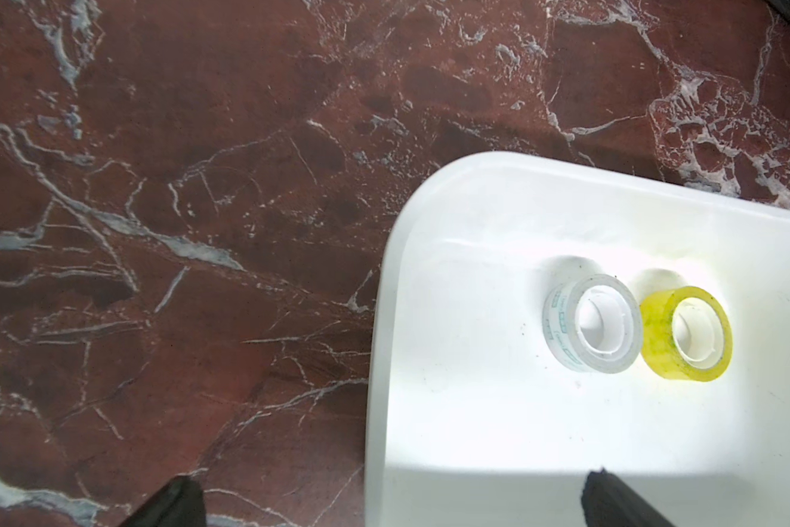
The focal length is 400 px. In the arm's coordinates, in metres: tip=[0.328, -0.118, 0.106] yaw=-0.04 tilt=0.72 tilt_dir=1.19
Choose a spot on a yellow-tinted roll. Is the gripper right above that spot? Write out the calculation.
Yellow-tinted roll: at (697, 329)
Spot straight below the gripper: (333, 425)
Gap right in the picture ≈ 0.209 m
Gap up in the picture ≈ 0.041 m
Picture right, in the arm's axes = (cos(yaw), sin(yaw)) = (cos(-0.04), sin(-0.04)) = (0.999, -0.040)
Picture up, in the arm's axes = (-sin(yaw), cos(yaw)) = (0.040, 0.999)
Move = gap right × picture right + gap up × picture up = 0.209 × (0.999, -0.040) + 0.041 × (0.040, 0.999) = (0.210, 0.033) m
Target = tip + move = (0.328, -0.118) + (0.210, 0.033) = (0.538, -0.085) m
Length of the move = √(0.210² + 0.033²) = 0.213 m
Lined up (within 0.02 m)? 0.213 ≥ 0.02, so no
